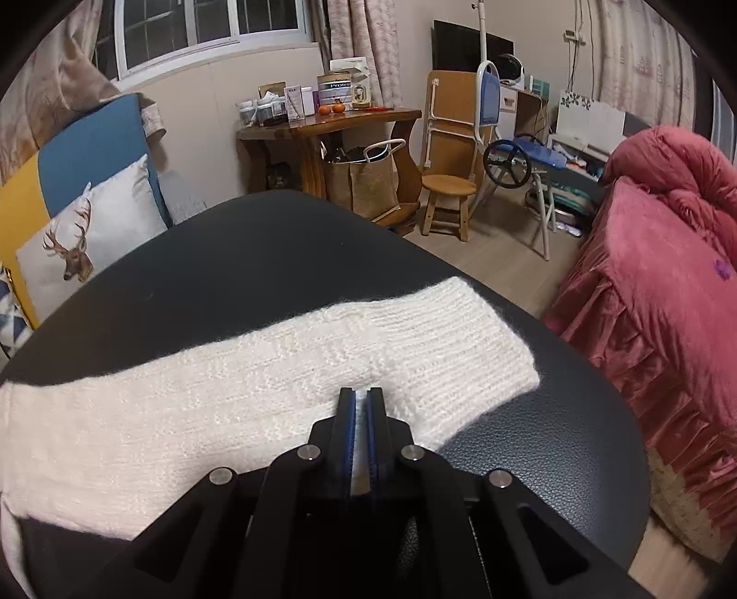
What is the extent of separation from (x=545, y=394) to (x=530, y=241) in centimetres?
140.0

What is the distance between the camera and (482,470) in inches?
4.07

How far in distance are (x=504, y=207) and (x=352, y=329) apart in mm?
1724

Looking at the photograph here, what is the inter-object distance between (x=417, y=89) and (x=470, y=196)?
2.908 feet

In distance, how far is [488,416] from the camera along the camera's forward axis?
0.12 meters

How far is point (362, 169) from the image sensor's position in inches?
32.54

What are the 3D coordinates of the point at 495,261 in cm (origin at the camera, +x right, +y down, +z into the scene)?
(57.2, -26.2, 110.6)

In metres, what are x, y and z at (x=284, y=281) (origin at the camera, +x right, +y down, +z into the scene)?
(-0.059, -0.031, 0.207)

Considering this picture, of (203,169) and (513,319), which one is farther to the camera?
(203,169)

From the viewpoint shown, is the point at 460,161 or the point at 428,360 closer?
the point at 428,360

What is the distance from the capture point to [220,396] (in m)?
0.14

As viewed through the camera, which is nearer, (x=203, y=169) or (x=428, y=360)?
(x=428, y=360)

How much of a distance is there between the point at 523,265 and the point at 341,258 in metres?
1.15

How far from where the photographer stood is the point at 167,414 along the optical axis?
0.413 ft

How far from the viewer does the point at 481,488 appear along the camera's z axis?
0.06m

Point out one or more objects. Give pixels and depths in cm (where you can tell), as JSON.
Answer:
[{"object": "stool", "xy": [449, 184], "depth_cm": 110.6}, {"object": "wooden desk", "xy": [331, 124], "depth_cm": 65.9}, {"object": "red cover", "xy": [654, 258]}]

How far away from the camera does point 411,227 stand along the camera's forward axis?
1.20 m

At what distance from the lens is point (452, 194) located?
1045 mm
